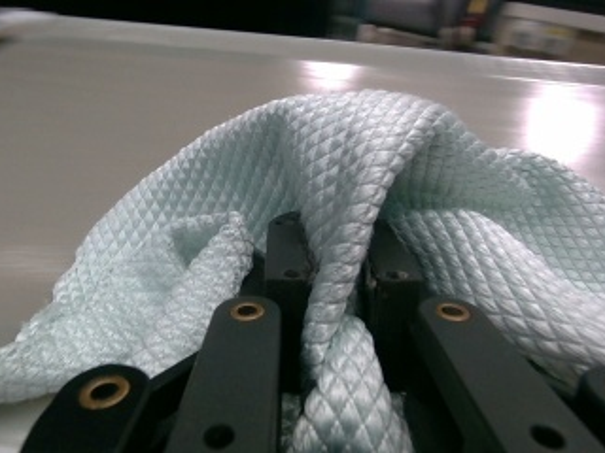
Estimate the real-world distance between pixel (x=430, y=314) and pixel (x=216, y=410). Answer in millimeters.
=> I'd say 41 millimeters.
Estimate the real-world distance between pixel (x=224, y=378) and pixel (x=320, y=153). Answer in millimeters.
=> I'd say 54 millimeters.
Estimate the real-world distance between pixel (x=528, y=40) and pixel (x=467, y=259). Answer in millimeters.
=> I'd say 1507 millimeters.
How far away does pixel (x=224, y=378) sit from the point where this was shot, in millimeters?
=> 58 millimeters or so.
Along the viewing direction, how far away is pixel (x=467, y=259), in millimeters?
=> Estimated at 96 millimeters.
